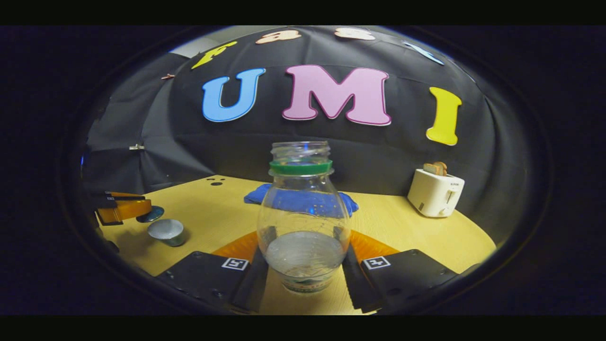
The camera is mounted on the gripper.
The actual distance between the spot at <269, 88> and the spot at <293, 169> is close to 56.6 centimeters.
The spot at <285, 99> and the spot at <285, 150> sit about 52.2 centimeters from each other.
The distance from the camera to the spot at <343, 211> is 9.2 centimeters.
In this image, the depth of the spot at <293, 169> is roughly 8.0 centimeters.
